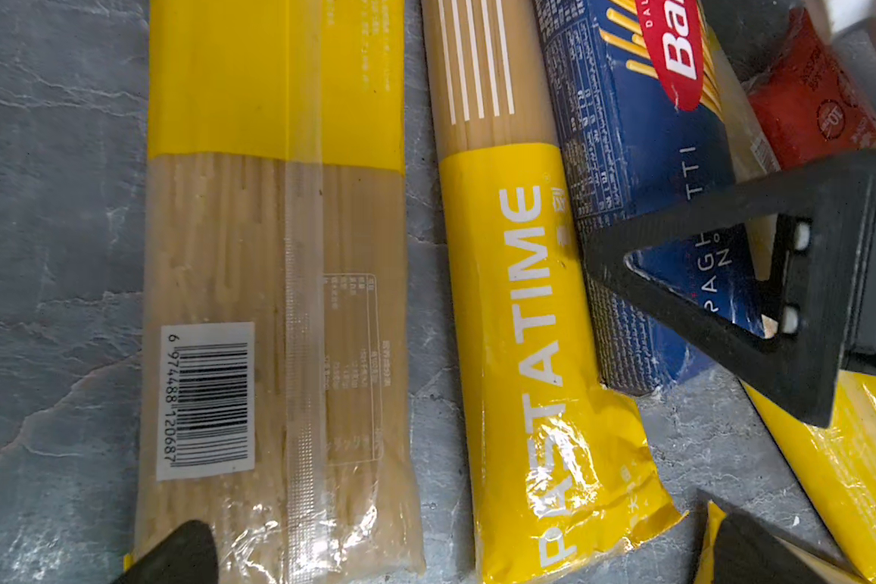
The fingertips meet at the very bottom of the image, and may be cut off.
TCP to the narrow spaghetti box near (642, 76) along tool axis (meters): 0.13
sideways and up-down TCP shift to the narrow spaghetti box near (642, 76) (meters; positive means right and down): 0.07, -0.06
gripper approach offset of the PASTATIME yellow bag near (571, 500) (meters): 0.07
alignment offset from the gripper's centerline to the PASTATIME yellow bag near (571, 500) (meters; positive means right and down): 0.04, 0.07
